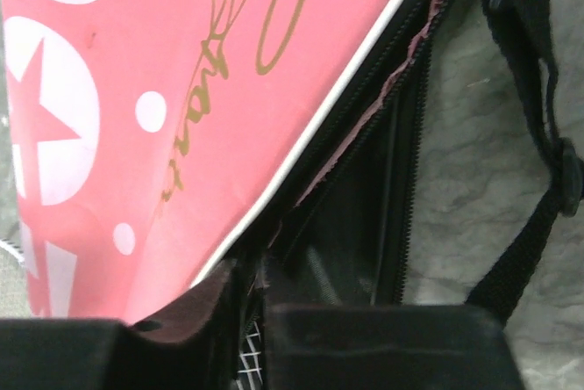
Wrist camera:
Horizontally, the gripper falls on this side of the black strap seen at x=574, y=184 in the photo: left
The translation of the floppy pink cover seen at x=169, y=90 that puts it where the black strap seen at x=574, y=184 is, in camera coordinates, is 133mm right, 42mm down and 48mm back.
